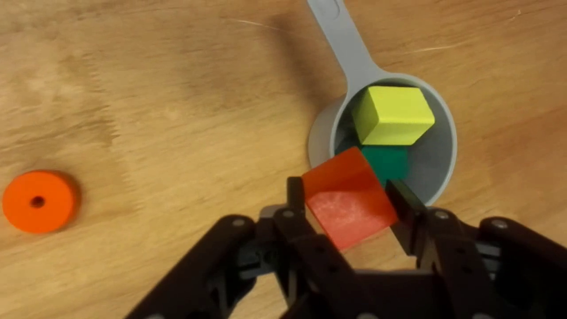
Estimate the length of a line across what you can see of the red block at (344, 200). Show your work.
Physical span: about 3.6 cm
Edge pixels: (315, 217), (379, 181)
Span in the image = sqrt((379 - 315)^2 + (217 - 181)^2) = 73 px
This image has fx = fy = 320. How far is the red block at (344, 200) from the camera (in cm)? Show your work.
Depth = focal length * physical span / span in the image = 320 * 3.6 / 73 = 15.8 cm
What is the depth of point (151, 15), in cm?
20.7
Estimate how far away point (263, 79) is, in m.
0.229
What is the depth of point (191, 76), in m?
0.216
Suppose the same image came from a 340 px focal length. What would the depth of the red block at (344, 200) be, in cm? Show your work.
Depth = focal length * physical span / span in the image = 340 * 3.6 / 73 = 16.8 cm
